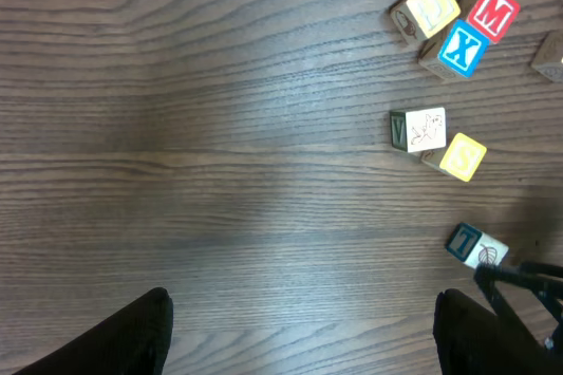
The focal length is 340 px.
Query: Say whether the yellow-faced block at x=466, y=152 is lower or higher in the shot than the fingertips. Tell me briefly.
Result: In the shot, the yellow-faced block at x=466, y=152 appears higher than the fingertips.
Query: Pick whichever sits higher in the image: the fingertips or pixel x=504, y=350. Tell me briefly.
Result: In the image, the fingertips appear higher than pixel x=504, y=350.
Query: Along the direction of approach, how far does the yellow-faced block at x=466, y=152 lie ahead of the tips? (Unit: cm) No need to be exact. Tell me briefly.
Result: About 17 cm.
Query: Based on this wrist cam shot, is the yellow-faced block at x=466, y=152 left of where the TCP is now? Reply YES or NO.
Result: NO
